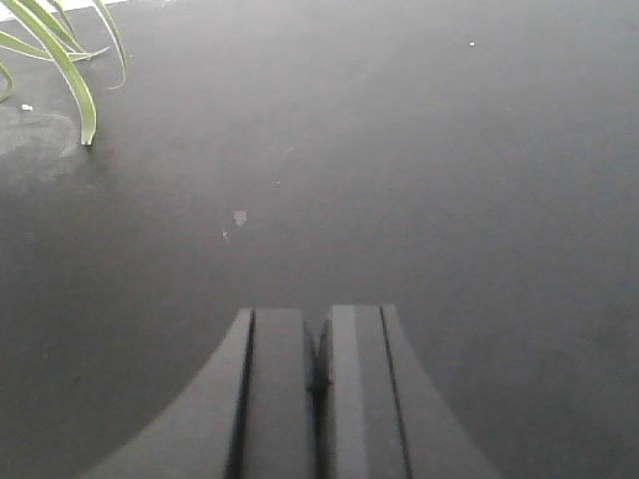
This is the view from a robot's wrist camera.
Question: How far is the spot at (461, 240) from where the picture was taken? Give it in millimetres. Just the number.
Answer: 327

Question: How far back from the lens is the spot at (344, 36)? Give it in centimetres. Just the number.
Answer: 57.4

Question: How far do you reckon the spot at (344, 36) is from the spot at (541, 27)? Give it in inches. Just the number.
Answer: 7.0

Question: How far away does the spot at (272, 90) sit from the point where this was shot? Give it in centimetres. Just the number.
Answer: 50.5

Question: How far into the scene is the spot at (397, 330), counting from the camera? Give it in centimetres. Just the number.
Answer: 10.8

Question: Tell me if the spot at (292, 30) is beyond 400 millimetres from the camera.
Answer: Yes

